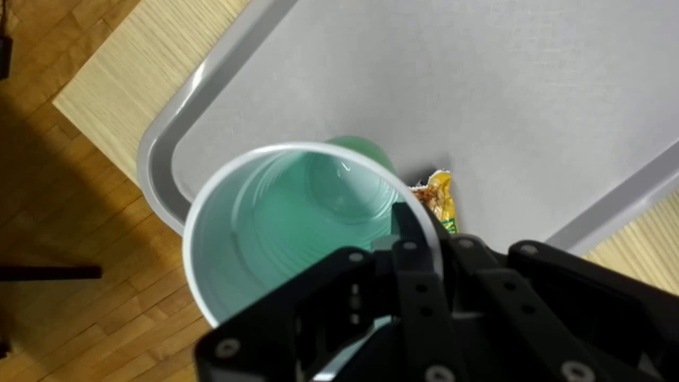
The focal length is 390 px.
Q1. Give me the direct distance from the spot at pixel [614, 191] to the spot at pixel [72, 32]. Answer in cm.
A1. 119.8

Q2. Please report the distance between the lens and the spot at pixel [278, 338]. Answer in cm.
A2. 8.7

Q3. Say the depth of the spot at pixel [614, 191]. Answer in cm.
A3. 29.6

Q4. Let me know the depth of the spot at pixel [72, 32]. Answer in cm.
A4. 98.7

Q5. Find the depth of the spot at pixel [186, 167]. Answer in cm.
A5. 31.4

